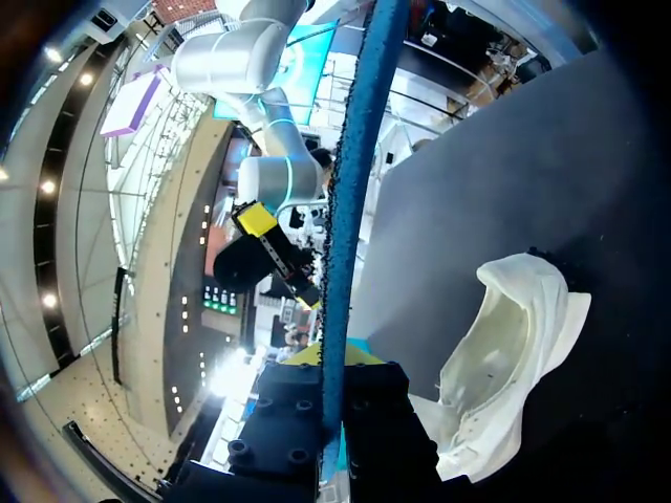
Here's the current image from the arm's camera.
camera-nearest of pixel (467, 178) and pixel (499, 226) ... pixel (499, 226)
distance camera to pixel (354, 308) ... 0.99 metres
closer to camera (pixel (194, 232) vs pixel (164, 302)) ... pixel (164, 302)
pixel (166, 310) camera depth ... 4.60 metres
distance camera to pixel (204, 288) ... 6.07 metres
